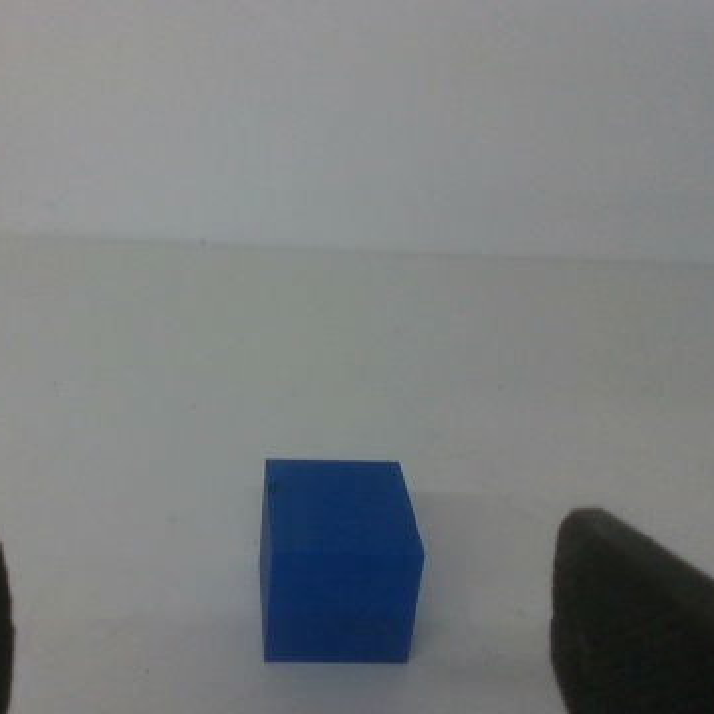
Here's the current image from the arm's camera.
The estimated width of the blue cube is 5 centimeters.
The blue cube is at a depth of 29 centimeters.
